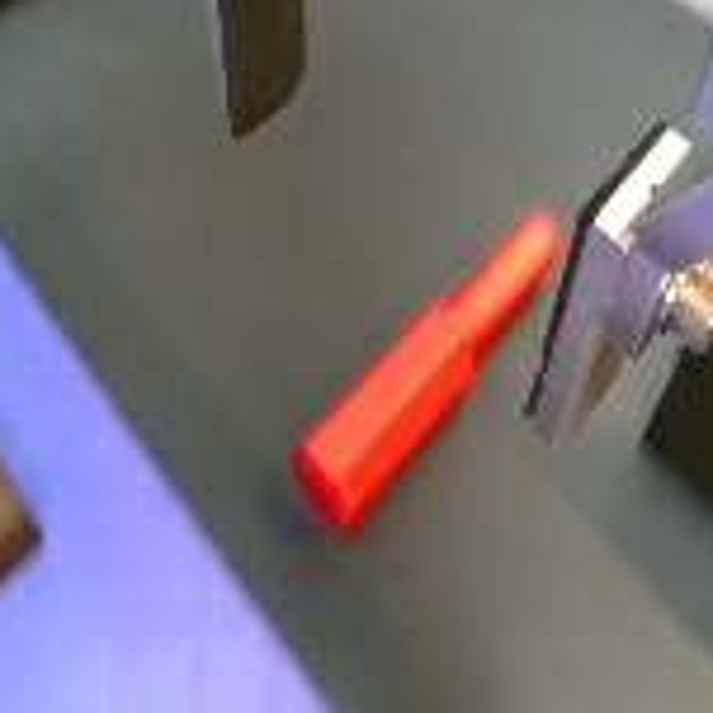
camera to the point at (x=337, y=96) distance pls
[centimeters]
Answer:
Roughly 28.7 cm.
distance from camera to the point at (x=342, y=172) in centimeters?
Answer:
Roughly 26.8 cm.
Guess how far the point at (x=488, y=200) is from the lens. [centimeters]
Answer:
Roughly 26.3 cm.
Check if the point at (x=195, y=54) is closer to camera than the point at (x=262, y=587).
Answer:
No.
